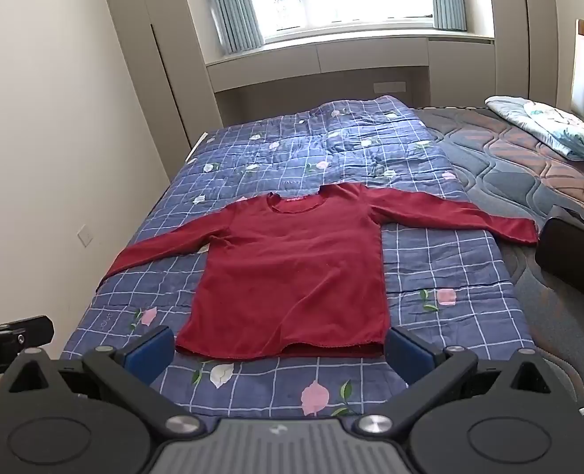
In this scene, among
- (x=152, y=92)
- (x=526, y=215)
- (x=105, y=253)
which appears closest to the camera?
(x=526, y=215)

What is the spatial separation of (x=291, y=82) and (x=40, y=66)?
1712mm

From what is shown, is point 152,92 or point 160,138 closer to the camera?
point 152,92

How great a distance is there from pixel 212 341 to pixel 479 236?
1.942 feet

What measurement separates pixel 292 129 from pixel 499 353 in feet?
4.091

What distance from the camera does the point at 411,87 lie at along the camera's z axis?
7.183 feet

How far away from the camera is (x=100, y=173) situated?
164.9cm

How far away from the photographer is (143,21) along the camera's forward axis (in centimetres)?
163.9

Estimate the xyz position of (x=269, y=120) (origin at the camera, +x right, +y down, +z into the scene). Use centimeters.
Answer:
(-10.8, -57.9, 156.0)

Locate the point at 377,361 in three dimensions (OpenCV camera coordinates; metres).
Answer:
(0.134, 0.193, 0.477)

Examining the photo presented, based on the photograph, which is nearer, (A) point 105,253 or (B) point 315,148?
(B) point 315,148

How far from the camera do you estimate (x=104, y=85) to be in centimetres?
164.1

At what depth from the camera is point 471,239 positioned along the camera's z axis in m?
0.639

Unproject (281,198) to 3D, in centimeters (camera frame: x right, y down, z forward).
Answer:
(-3.0, -11.0, 94.3)

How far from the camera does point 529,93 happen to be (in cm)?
163.6

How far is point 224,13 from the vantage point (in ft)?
6.404

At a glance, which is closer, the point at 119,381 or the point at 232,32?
the point at 119,381

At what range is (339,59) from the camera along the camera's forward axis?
1767 millimetres

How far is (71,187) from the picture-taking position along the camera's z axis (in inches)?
56.29

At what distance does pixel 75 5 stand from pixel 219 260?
6.144 ft

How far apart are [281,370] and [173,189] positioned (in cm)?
87.7

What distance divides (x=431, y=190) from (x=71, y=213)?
5.322 ft

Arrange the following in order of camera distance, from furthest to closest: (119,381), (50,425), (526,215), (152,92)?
(152,92) > (526,215) > (119,381) > (50,425)
